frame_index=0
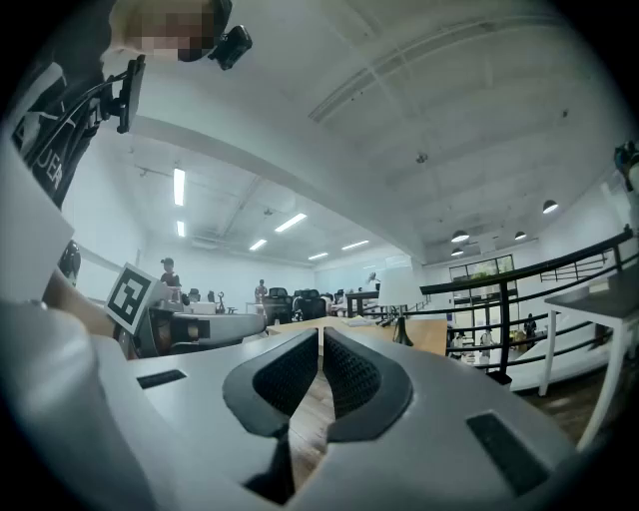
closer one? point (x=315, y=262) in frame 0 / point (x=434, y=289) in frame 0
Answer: Point (x=434, y=289) in frame 0.
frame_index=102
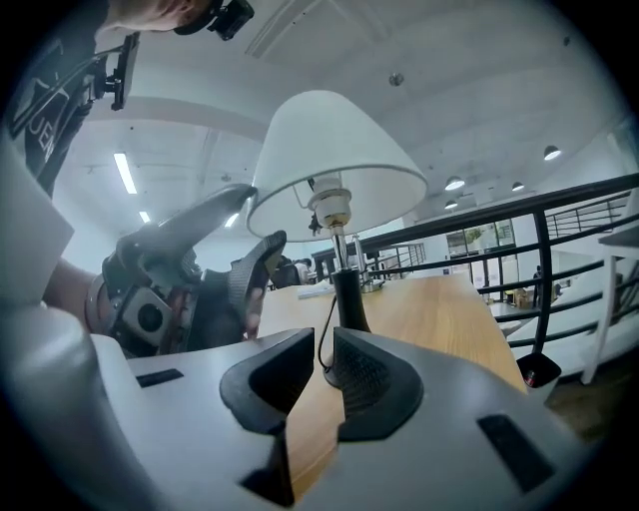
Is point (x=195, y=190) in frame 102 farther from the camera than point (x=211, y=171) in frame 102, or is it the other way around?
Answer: Point (x=195, y=190) in frame 102.
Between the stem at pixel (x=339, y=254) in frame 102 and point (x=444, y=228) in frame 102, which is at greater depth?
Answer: Point (x=444, y=228) in frame 102.
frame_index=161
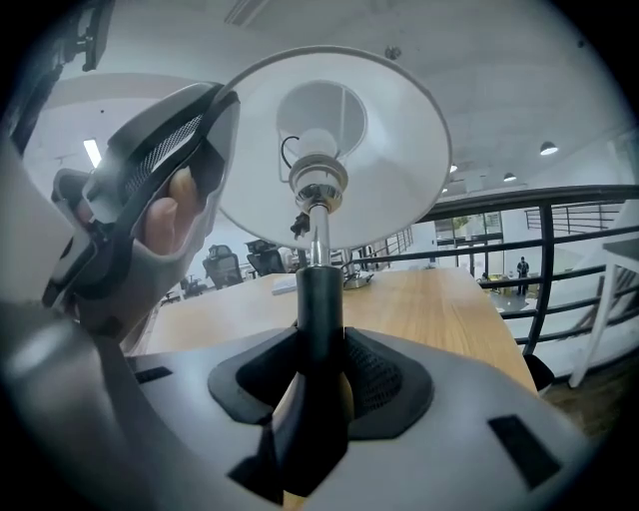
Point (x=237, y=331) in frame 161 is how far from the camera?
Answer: 36 centimetres.
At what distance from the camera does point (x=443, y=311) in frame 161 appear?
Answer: 25 centimetres.
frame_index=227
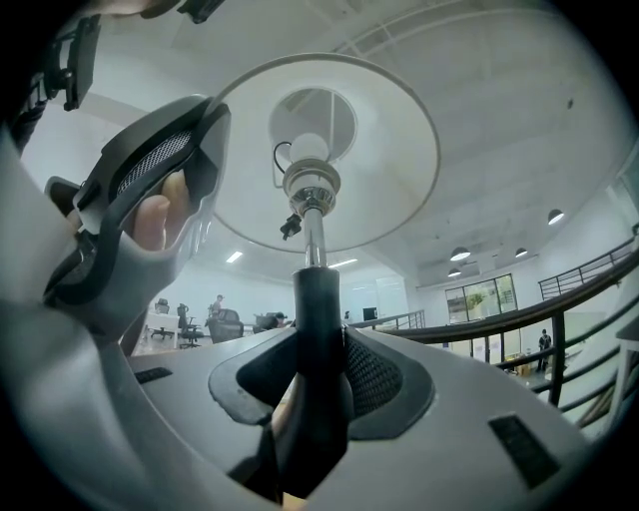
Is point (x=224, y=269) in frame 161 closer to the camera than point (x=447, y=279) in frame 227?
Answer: Yep.
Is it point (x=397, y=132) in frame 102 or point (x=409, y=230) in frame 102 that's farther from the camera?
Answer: Point (x=397, y=132) in frame 102.
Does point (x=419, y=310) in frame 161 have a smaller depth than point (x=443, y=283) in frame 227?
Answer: Yep.
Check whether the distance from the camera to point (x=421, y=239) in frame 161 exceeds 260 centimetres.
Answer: Yep.
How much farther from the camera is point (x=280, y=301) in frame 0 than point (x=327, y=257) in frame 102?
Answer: 104 centimetres.
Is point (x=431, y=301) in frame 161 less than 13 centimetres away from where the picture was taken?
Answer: Nope.
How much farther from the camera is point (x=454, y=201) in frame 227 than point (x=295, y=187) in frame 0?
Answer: 127 centimetres.
